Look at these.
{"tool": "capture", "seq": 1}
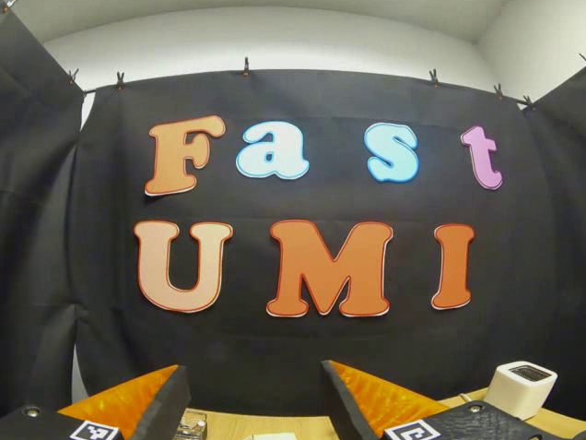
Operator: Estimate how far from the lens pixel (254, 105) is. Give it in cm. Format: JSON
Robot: {"value_cm": 92.9}
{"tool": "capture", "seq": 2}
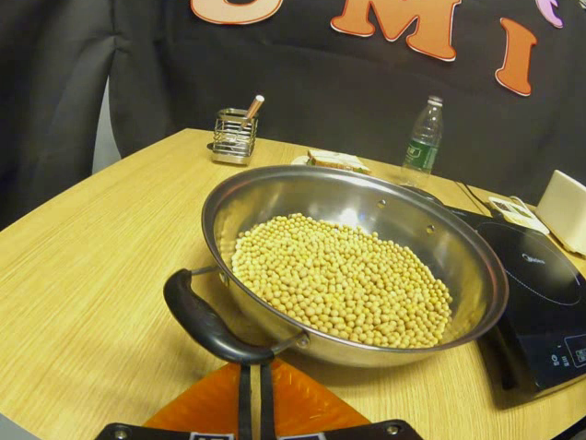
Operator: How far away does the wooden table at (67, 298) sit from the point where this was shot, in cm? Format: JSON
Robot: {"value_cm": 18.8}
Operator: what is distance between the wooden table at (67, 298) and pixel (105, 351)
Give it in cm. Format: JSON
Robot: {"value_cm": 7.3}
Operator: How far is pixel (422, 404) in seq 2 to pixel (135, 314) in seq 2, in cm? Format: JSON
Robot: {"value_cm": 24.0}
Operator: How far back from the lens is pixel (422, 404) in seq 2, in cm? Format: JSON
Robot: {"value_cm": 16.4}
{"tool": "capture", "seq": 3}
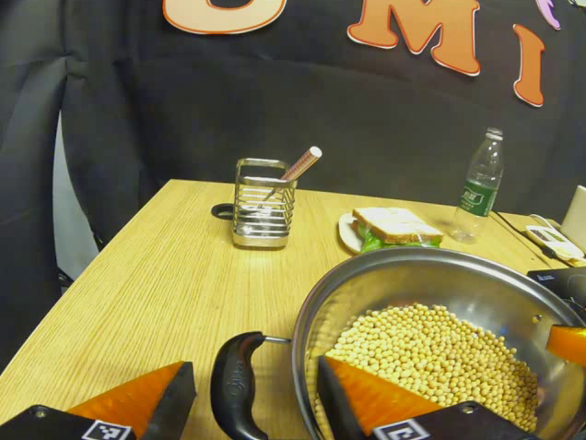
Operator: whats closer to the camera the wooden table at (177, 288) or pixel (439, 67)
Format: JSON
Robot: {"value": "wooden table at (177, 288)"}
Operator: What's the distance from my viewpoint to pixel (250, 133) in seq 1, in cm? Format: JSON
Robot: {"value_cm": 91.1}
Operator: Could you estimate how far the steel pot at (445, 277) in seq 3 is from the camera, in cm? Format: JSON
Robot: {"value_cm": 27.8}
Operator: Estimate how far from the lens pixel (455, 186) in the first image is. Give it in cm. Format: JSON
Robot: {"value_cm": 83.5}
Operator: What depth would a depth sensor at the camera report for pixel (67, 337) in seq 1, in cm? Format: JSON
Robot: {"value_cm": 66.5}
